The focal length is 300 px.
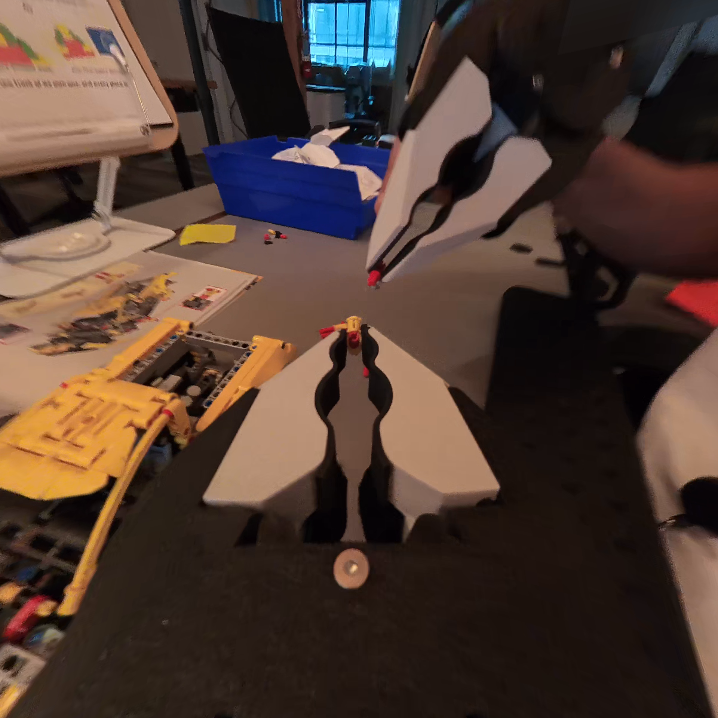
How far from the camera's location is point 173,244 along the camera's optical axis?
0.46 meters

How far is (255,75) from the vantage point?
3.774 feet

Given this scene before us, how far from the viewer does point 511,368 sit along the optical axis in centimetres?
26.1

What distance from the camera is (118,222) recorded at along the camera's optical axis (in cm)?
50.1

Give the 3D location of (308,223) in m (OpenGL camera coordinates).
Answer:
(-0.086, 0.229, -0.511)

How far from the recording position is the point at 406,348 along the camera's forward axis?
303 millimetres

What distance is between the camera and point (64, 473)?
0.13 metres

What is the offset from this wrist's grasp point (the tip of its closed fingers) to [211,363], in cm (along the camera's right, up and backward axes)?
(-12.0, -1.8, -9.2)

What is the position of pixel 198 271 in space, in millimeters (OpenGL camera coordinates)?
(-212, 115, -398)

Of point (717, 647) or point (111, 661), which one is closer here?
point (111, 661)

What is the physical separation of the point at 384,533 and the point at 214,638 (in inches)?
6.03

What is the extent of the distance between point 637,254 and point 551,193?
0.19 meters

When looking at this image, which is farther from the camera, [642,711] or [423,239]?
[423,239]

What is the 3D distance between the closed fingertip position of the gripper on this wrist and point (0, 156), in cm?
38.7

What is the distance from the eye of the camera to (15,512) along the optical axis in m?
0.14

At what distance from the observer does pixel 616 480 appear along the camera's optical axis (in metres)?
0.19

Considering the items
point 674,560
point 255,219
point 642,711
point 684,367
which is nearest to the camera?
point 642,711

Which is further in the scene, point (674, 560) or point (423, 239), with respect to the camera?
point (674, 560)

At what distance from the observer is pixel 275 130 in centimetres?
124.5

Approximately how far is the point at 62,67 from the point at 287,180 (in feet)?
0.83

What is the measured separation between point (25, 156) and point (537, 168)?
0.44 m

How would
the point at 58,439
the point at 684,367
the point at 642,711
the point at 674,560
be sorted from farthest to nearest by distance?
the point at 684,367
the point at 674,560
the point at 58,439
the point at 642,711

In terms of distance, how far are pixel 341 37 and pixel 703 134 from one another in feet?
21.11

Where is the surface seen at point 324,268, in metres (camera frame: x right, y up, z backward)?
(-0.049, 0.127, -0.422)

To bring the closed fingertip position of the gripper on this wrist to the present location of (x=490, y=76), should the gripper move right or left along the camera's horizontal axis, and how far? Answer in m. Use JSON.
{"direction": "right", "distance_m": 0.063}

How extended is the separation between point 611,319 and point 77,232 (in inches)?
81.74

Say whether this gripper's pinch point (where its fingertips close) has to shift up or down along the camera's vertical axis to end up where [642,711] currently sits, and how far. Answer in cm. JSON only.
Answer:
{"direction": "down", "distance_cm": 5.8}
